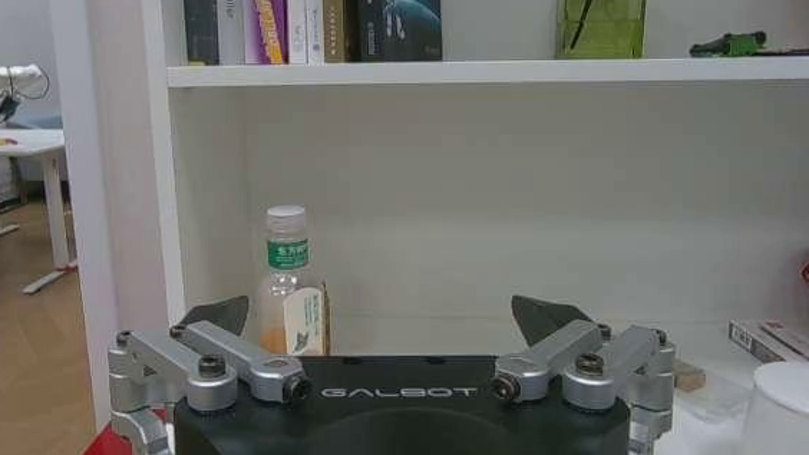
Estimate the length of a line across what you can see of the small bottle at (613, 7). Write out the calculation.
Actual size: about 9.4 cm
Edges: (560, 7), (644, 7)
Size in pixels = 644 - 560 = 84 px
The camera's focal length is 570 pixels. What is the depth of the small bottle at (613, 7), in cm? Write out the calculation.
Distance from the camera = focal length * actual size / size in pixels = 570 * 9.4 / 84 = 63.8 cm
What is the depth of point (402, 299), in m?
0.781
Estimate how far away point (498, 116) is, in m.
0.724
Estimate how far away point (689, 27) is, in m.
0.680
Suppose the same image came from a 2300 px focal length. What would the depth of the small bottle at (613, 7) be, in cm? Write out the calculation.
Distance from the camera = focal length * actual size / size in pixels = 2300 * 9.4 / 84 = 257.4 cm
